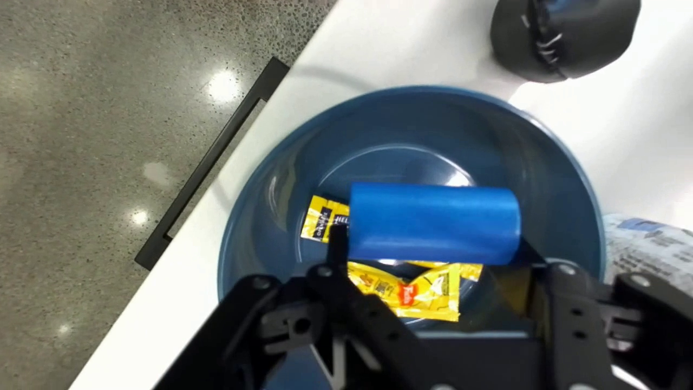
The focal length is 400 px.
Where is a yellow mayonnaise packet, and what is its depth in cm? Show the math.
Position in the image: (328, 213)
Opposite edges: (320, 240), (332, 201)
Size in the image = sqrt((332 - 320)^2 + (240 - 201)^2) = 41 px
True size ≈ 2.4 cm
Depth = focal length * true size / size in the image = 400 * 2.4 / 41 = 23.4 cm
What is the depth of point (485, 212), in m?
0.15
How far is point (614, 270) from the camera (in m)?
0.21
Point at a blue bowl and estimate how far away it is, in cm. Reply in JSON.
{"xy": [410, 134], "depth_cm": 21.0}
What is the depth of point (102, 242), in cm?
113.2
